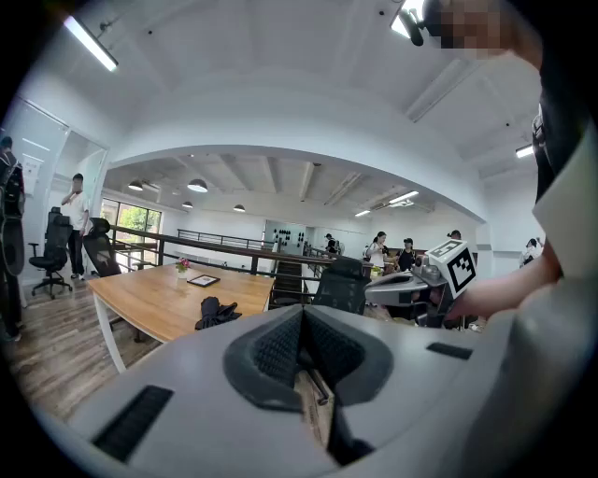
Please report the distance between the lens and the point at [207, 163]. Reply in plain English.
Answer:
4.20 m or so.
is the camera less than 0.28 m away from the umbrella located at [215, 312]
Yes or no?
Answer:
no
I want to know how far the point at [241, 234] is from the umbrella located at [215, 312]. Reply in plain English.
Answer:
It comes to 6.02 m.
Tell me the distance between the camera and the point at [419, 162]. Reply in plain English.
Answer:
The point at [419, 162] sits about 1.53 m away.
